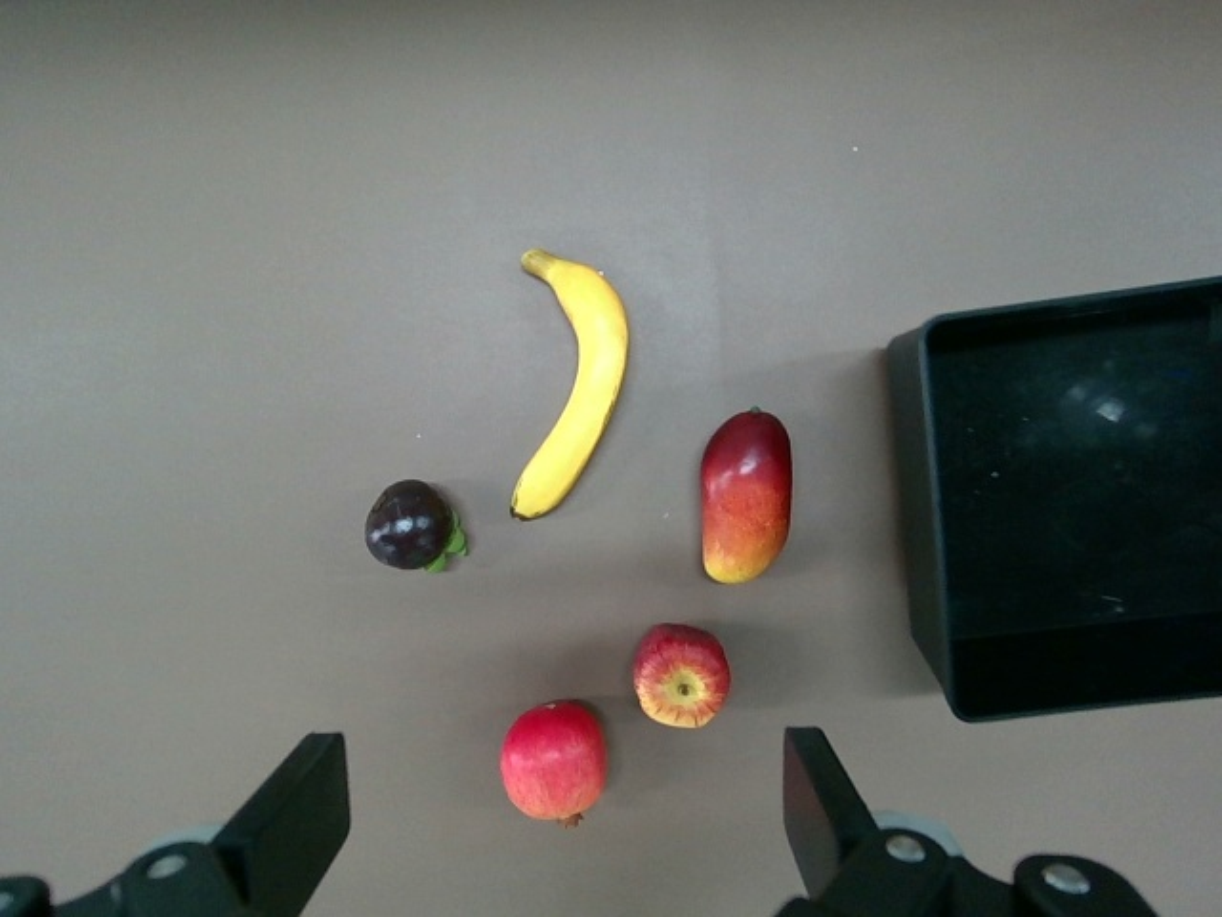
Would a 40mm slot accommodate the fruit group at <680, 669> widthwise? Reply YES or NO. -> NO
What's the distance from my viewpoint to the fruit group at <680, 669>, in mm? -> 499mm
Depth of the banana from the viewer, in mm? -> 502mm
